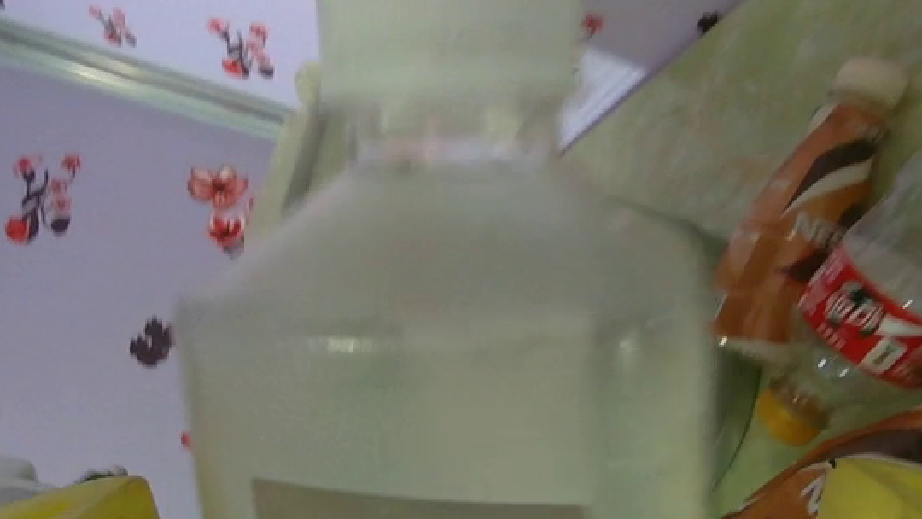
The answer for where the red label near (881, 308) is vertically in the image relative to the orange-brown bottle near (803, 214) is down.
The gripper lines up with the orange-brown bottle near (803, 214) by moving to the right.
The sideways direction that takes the gripper away from the red label near (881, 308) is left.
